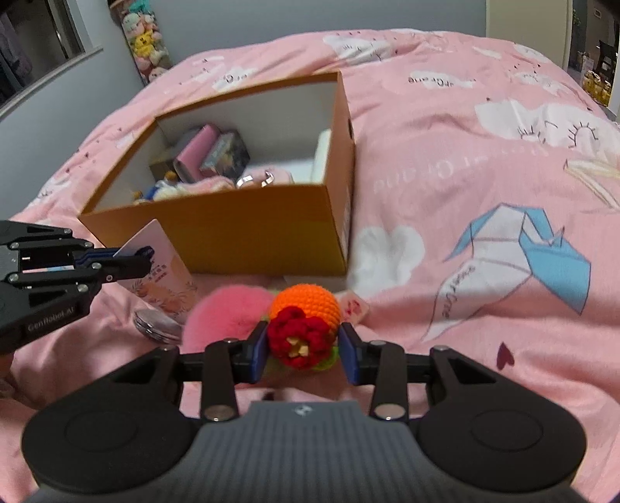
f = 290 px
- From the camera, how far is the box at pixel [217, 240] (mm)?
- 259 millimetres
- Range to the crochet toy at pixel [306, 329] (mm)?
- 120 millimetres
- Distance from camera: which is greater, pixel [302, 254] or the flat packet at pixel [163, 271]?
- pixel [302, 254]
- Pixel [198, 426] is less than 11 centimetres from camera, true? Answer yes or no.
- yes
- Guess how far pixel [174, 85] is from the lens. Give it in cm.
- 80.4 centimetres
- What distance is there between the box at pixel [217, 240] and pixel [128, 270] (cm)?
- 9.5 centimetres
